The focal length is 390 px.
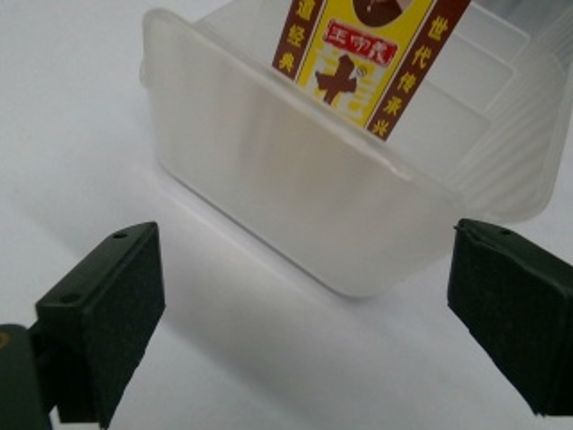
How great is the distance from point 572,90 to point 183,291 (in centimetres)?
17.2

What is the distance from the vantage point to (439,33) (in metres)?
0.145

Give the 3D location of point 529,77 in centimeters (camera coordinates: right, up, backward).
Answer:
(12.0, 6.8, -19.5)

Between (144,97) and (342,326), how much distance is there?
160 mm

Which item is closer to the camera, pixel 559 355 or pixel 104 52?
pixel 559 355

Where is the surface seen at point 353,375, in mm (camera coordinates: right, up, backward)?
(29, -69, -168)

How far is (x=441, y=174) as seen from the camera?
20.4 centimetres

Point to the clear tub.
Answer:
(289, 206)

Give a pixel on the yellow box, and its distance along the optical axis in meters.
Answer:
(360,54), 0.155 meters

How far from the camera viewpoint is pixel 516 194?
0.399 feet

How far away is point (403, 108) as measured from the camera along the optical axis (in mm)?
165

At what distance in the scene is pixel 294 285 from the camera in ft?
0.593

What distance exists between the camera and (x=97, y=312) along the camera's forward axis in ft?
0.210

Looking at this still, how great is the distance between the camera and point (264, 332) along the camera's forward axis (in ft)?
0.545

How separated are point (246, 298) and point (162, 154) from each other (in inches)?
2.98

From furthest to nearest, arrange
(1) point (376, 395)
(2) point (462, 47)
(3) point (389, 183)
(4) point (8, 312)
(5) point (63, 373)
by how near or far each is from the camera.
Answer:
1. (2) point (462, 47)
2. (1) point (376, 395)
3. (4) point (8, 312)
4. (3) point (389, 183)
5. (5) point (63, 373)

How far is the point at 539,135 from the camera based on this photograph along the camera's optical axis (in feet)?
0.453

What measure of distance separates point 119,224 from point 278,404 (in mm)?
102

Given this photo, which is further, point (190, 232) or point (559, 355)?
point (190, 232)
